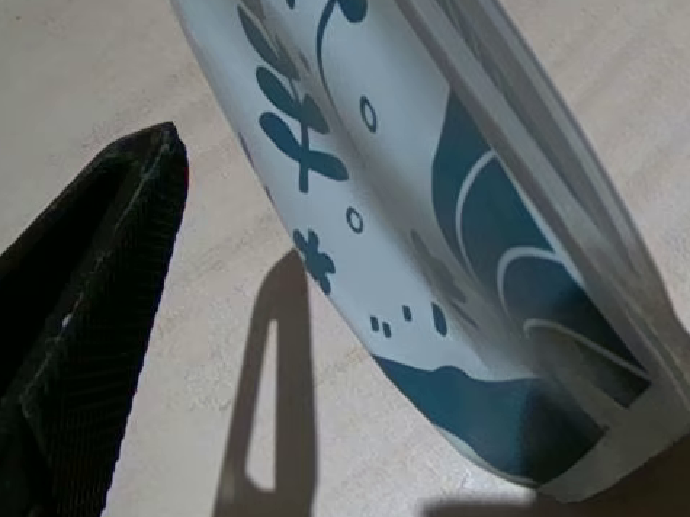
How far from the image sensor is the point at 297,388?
172 millimetres

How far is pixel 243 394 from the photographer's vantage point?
174 mm

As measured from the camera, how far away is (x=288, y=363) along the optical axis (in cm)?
17.3

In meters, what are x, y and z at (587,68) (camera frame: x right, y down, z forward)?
(0.046, -0.037, 0.175)

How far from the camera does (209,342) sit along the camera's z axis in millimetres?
179

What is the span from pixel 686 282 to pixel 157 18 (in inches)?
4.79

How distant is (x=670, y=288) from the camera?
15.9cm

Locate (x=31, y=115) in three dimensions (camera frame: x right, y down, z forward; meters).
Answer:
(-0.065, -0.031, 0.204)

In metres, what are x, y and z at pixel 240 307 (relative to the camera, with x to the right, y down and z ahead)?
(-0.019, 0.008, 0.179)

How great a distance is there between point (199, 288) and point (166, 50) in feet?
0.174

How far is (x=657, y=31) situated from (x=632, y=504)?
0.087 m

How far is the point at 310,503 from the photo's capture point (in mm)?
166

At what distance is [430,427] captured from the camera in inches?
6.44

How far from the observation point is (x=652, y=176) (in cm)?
16.5

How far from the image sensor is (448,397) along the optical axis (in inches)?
5.97

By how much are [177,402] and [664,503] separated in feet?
0.285
